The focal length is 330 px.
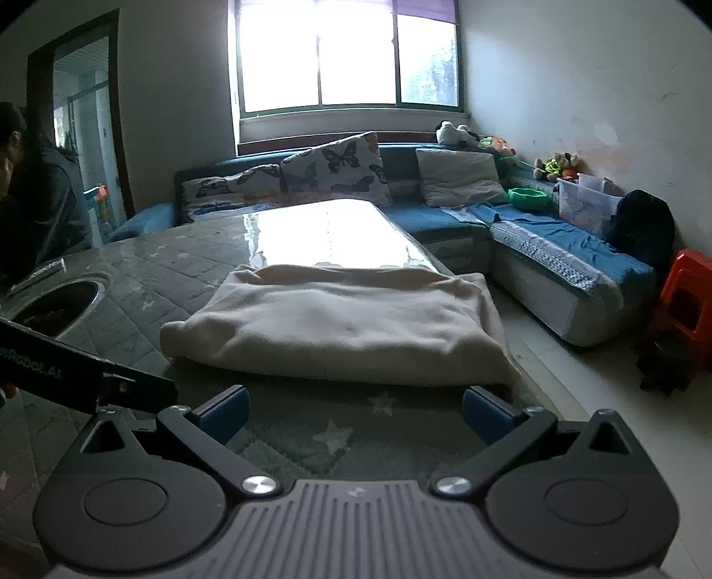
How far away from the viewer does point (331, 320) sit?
0.834 feet

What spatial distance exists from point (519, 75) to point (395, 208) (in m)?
1.55

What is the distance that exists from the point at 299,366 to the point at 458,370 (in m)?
0.11

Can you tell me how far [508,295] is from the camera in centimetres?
160.2

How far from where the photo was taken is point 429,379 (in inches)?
8.33

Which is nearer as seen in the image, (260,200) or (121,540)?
(121,540)

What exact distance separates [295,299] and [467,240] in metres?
1.49

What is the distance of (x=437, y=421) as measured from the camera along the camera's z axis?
0.639ft

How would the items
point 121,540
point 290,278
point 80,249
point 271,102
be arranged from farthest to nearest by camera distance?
point 271,102 > point 80,249 > point 290,278 > point 121,540

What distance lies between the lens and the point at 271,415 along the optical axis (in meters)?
0.20

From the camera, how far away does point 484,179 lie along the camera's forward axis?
6.565ft

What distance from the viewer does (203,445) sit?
0.07m

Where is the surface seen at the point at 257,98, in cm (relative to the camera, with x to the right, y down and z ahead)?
(-83.6, -179.0, 228.1)

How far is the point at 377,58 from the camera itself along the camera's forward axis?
7.520 ft

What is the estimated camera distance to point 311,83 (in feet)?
7.59

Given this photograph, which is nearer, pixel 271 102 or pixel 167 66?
pixel 167 66

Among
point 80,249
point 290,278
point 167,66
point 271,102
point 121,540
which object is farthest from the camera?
point 271,102

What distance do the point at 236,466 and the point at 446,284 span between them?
0.871 ft

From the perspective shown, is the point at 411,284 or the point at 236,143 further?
the point at 236,143

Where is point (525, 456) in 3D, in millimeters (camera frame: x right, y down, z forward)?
(39, 34, 65)

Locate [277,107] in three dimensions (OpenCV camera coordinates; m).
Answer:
(-0.671, -1.728, 2.363)

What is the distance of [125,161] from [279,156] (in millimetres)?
1082

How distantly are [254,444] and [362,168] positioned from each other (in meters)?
1.94
